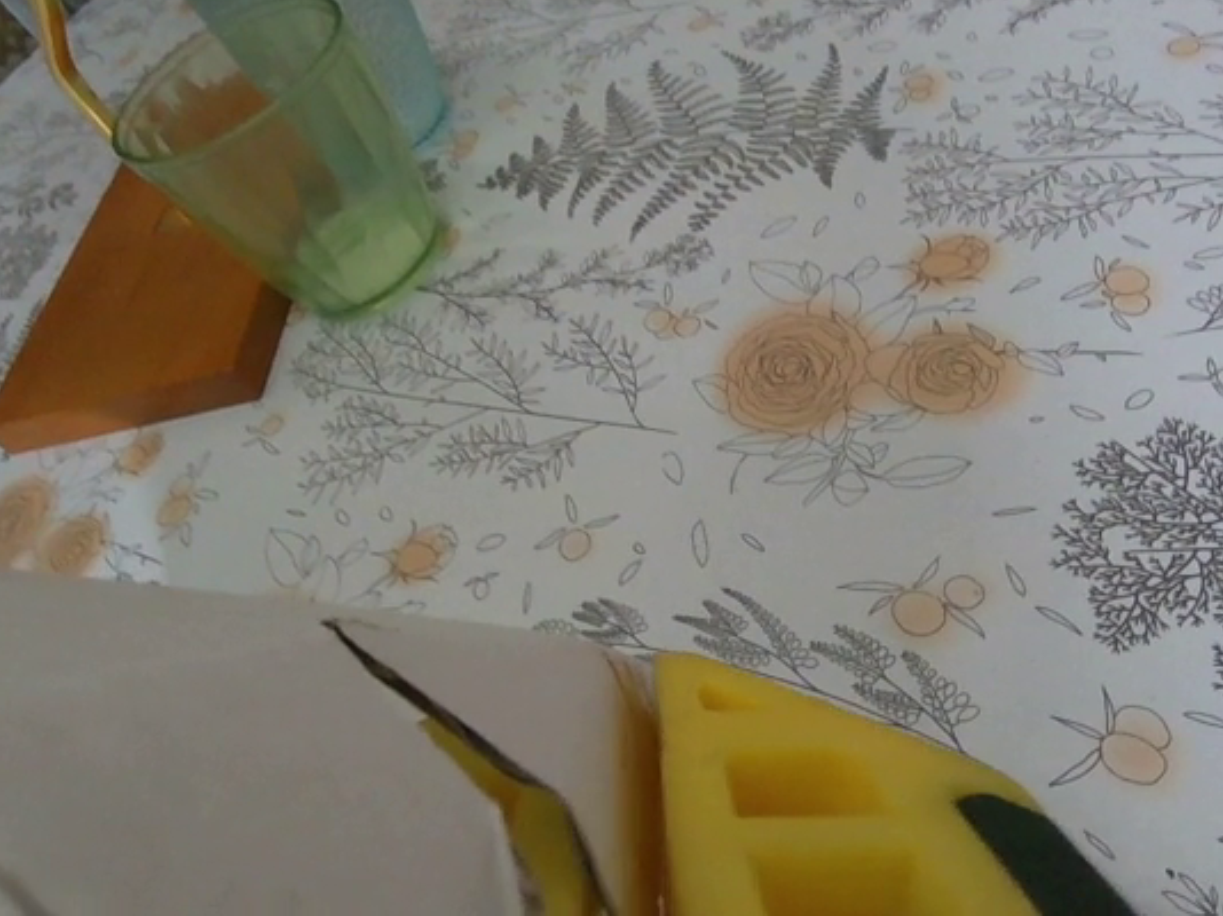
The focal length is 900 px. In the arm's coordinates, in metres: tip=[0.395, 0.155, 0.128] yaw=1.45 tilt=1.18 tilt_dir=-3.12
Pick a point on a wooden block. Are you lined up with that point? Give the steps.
Wooden block: pixel (154, 330)
Going straight down, the gripper lands at: (813, 903)
Gap right in the image ≈ -0.217 m
Gap up in the image ≈ 0.200 m
Image right, in the arm's axes = (cos(yaw), sin(yaw)) = (cos(1.45), sin(1.45)) = (0.121, 0.993)
Image up, in the arm's axes = (-sin(yaw), cos(yaw)) = (-0.993, 0.121)
Move = gap right · image right + gap up · image up = -0.217 · (0.121, 0.993) + 0.200 · (-0.993, 0.121) = (-0.225, -0.191) m
New position = tip + move = (0.395, 0.155) + (-0.225, -0.191) = (0.170, -0.036) m
Distance to move = √((-0.225)² + (-0.191)²) = 0.295 m
Lined up (within 0.02 m)? 0.295 ≥ 0.02, so no
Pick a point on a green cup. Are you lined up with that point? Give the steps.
Green cup: pixel (275, 138)
Going straight down, the gripper lands at: (813, 903)
Gap right in the image ≈ -0.114 m
Gap up in the image ≈ 0.189 m
Image right, in the arm's axes = (cos(yaw), sin(yaw)) = (cos(1.45), sin(1.45)) = (0.121, 0.993)
Image up, in the arm's axes = (-sin(yaw), cos(yaw)) = (-0.993, 0.121)
Move = gap right · image right + gap up · image up = -0.114 · (0.121, 0.993) + 0.189 · (-0.993, 0.121) = (-0.201, -0.090) m
New position = tip + move = (0.395, 0.155) + (-0.201, -0.090) = (0.194, 0.065) m
Distance to move = √((-0.201)² + (-0.090)²) = 0.220 m
Lined up (within 0.02 m)? 0.220 ≥ 0.02, so no
